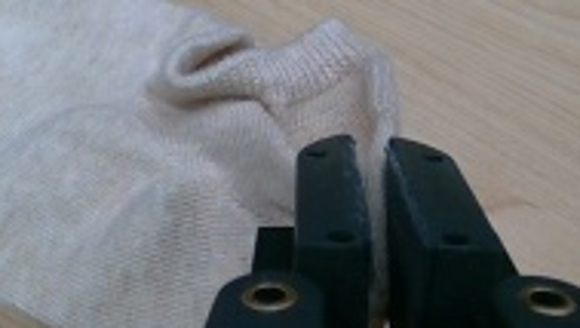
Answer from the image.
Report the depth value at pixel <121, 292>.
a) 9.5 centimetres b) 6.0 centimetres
a
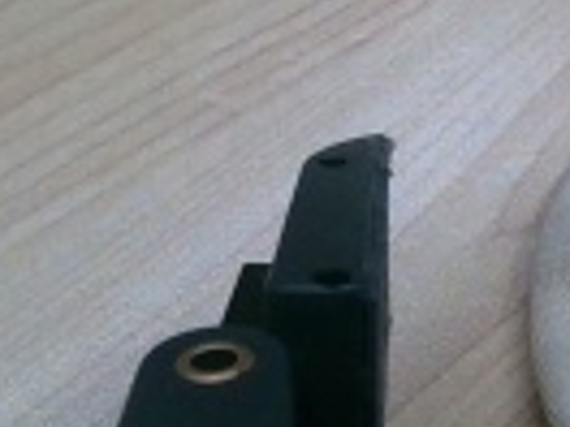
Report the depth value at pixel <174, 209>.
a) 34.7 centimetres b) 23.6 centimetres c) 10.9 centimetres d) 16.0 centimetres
d
